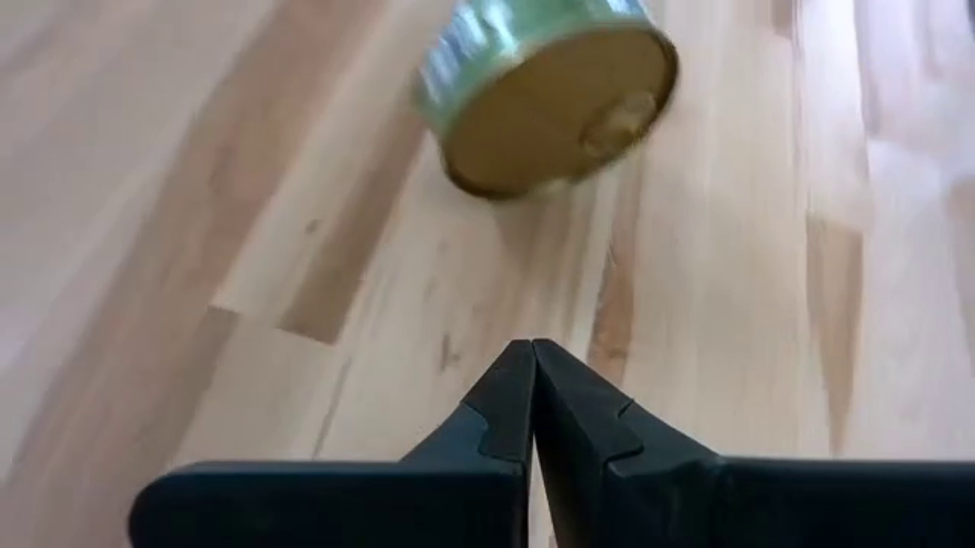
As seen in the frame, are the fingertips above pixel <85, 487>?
Yes.
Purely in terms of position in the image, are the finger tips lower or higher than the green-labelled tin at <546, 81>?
The finger tips are lower in the image.
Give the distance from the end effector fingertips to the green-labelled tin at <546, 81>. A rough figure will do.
Distance is 10 centimeters.
